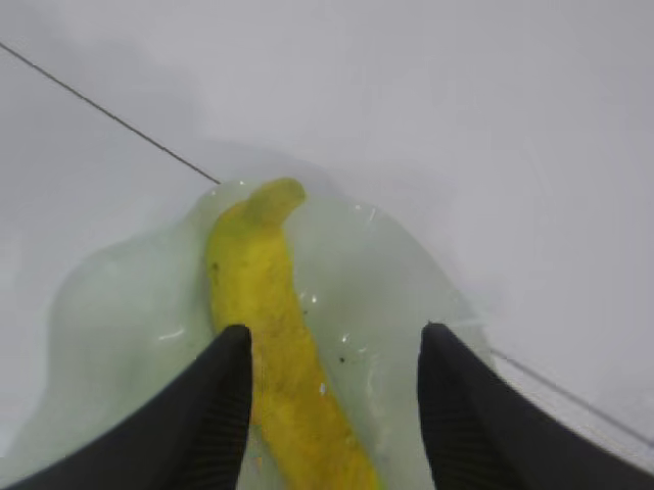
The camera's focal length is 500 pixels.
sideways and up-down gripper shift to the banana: Left 0 inches, down 4 inches
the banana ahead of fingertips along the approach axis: 3 inches
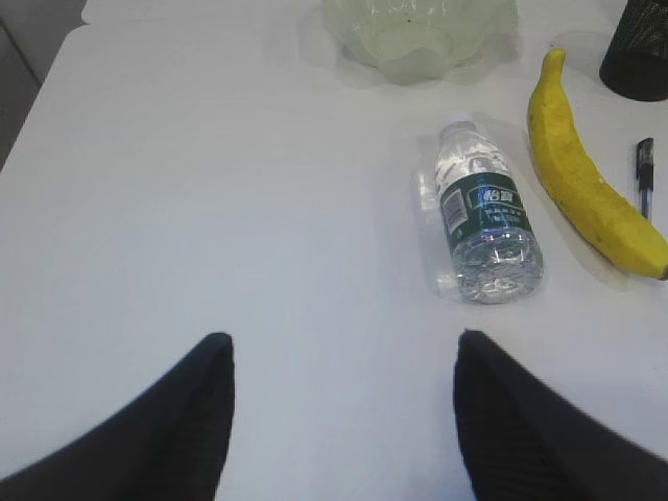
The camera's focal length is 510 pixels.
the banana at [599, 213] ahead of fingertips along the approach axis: 11 inches
